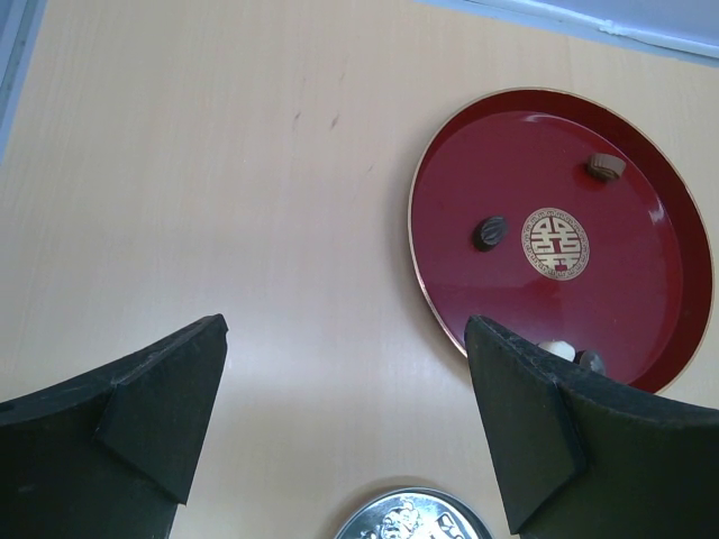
| end effector proximity winner the red plate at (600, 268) vs the embossed round silver lid | the embossed round silver lid |
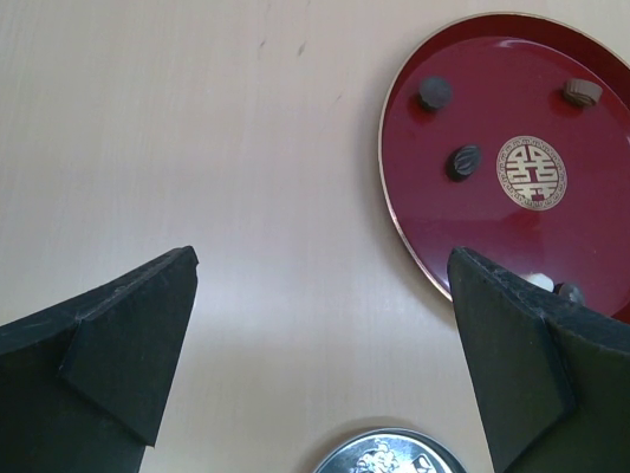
| end effector proximity winner the embossed round silver lid vs the red plate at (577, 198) | the embossed round silver lid |
